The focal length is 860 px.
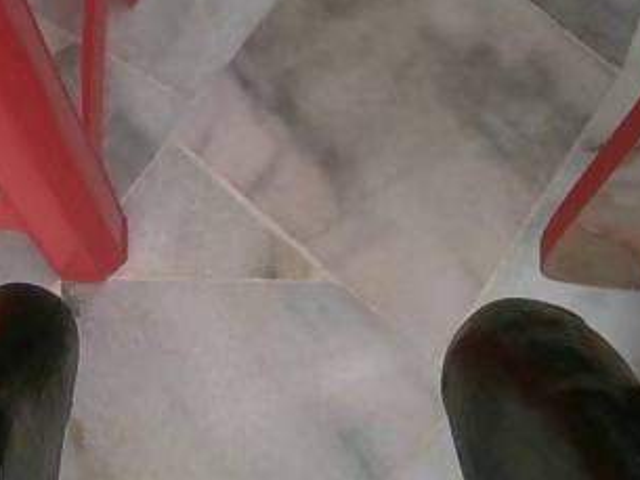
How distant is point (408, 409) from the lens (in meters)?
0.710

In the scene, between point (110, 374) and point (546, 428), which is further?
point (110, 374)

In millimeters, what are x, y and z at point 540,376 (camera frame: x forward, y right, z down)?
(87, 22, 14)

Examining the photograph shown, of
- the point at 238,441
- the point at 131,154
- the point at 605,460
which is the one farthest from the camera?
the point at 131,154

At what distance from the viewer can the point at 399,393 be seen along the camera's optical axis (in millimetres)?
715

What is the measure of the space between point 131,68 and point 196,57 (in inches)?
2.50

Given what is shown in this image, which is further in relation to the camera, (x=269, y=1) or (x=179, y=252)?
(x=269, y=1)

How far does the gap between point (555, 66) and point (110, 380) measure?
1.653 feet

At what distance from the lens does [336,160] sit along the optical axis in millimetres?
792

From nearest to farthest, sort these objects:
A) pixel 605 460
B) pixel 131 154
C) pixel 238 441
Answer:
pixel 605 460 → pixel 238 441 → pixel 131 154

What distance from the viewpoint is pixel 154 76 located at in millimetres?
819

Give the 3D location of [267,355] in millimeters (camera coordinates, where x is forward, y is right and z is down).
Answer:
(719, -45, 99)

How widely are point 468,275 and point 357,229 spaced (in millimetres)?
103

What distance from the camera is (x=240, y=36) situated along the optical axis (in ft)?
2.754

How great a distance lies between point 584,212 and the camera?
42.4 cm

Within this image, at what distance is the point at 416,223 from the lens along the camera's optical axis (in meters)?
0.773

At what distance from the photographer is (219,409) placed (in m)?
0.698

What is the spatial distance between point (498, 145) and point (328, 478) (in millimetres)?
340

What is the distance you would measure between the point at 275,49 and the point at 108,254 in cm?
26.9

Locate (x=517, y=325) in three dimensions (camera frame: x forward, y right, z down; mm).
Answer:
(97, 21, 10)

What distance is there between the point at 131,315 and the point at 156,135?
178 mm

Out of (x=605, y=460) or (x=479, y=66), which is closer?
(x=605, y=460)

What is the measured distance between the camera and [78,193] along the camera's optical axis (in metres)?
0.622
